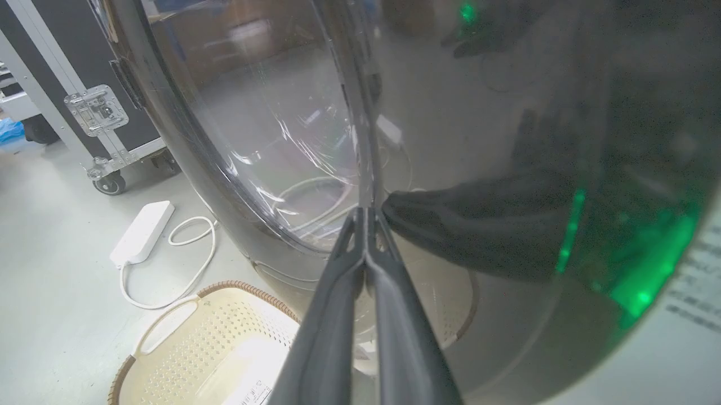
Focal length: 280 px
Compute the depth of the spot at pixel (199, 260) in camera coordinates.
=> 72.7 centimeters
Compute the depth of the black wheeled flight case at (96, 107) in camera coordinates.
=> 79.6 centimeters
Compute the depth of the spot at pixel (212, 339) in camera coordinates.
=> 49.5 centimeters
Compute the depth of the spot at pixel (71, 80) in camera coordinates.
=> 73.0 centimeters
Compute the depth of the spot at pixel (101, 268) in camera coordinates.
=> 75.3 centimeters
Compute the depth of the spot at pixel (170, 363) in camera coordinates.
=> 43.7 centimeters
